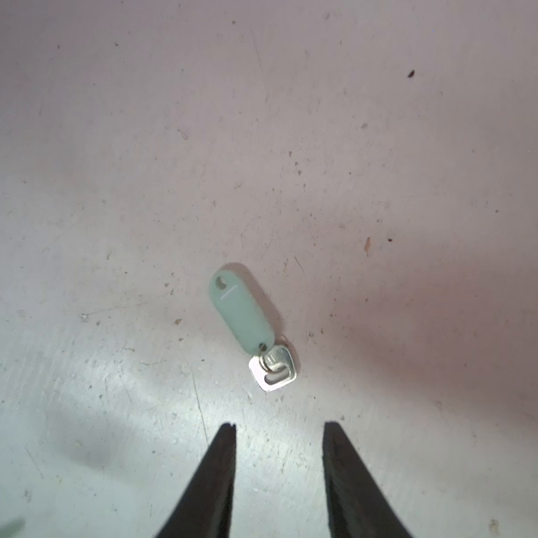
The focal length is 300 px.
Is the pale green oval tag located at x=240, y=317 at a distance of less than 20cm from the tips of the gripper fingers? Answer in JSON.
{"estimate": true}
